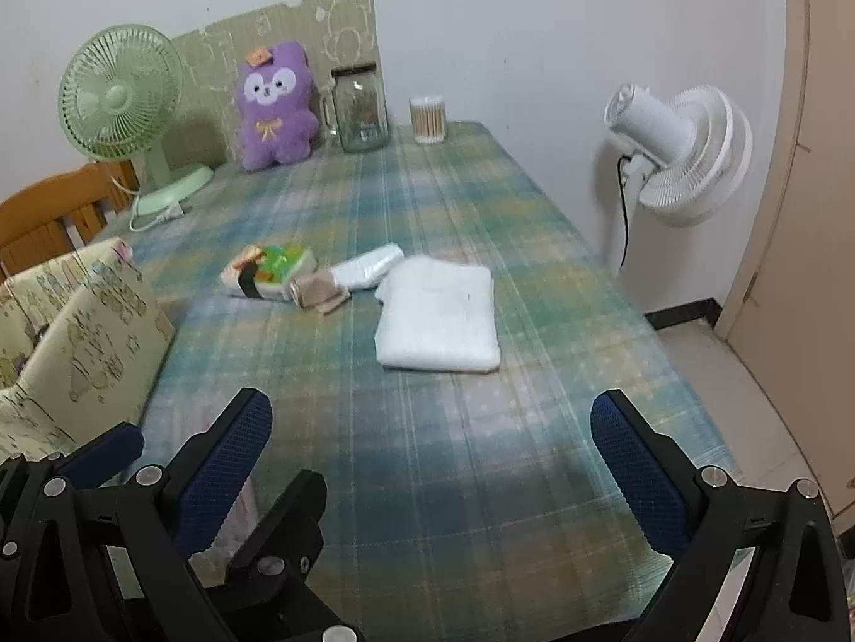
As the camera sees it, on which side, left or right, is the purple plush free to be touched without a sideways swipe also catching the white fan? Left.
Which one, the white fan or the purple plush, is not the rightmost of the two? The purple plush.
